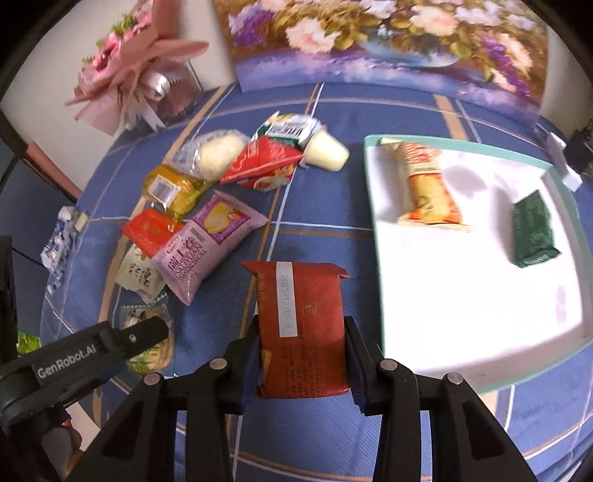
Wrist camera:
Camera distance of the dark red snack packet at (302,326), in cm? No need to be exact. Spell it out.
ten centimetres

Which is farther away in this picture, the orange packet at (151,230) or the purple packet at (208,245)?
the orange packet

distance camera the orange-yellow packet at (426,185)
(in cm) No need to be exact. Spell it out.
fifteen centimetres

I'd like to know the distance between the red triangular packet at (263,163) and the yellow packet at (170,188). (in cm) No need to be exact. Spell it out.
eleven centimetres

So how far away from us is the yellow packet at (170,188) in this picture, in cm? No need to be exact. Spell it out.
twenty-one centimetres

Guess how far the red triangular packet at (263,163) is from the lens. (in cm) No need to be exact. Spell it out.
eighteen centimetres

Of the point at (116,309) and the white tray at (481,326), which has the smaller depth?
the white tray at (481,326)

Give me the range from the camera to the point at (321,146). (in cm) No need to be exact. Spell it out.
twenty centimetres

